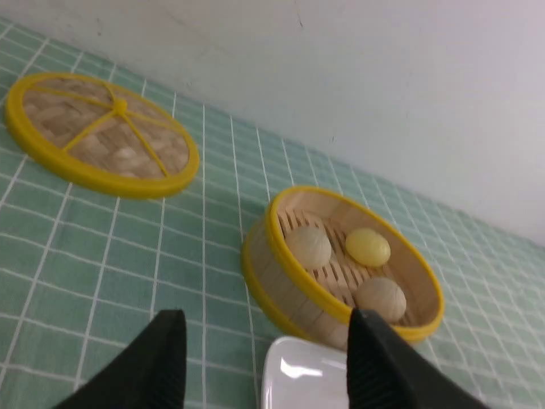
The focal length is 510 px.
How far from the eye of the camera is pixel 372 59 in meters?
0.808

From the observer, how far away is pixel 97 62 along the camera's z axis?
2.425 ft

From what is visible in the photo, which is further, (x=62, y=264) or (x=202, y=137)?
(x=202, y=137)

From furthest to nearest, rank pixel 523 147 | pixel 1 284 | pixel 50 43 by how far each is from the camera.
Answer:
pixel 523 147 > pixel 50 43 > pixel 1 284

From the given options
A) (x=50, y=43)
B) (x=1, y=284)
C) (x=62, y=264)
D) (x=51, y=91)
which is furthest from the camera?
(x=50, y=43)

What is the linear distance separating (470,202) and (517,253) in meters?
0.138

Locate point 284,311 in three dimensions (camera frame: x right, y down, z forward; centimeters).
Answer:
(1.2, 10.3, 49.7)

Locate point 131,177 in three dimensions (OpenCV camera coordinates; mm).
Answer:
(-151, -29, 542)

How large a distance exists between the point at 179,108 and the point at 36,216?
35.6cm

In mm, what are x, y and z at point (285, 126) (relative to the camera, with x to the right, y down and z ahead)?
(21, -132, 871)

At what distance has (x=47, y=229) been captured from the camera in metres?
0.447

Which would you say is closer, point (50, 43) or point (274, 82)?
point (50, 43)

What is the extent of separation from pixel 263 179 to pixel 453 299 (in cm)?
32.0

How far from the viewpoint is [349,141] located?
2.962 ft

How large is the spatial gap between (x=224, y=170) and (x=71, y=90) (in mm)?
215

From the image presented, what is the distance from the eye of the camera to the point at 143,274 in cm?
46.5

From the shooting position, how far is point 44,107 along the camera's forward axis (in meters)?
0.542

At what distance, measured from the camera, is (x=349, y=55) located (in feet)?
2.628

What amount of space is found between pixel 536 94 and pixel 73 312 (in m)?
0.806

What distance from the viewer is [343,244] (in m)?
0.641

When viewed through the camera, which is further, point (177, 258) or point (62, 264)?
point (177, 258)

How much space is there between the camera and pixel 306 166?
0.841 metres

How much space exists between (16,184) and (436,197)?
77.1 centimetres
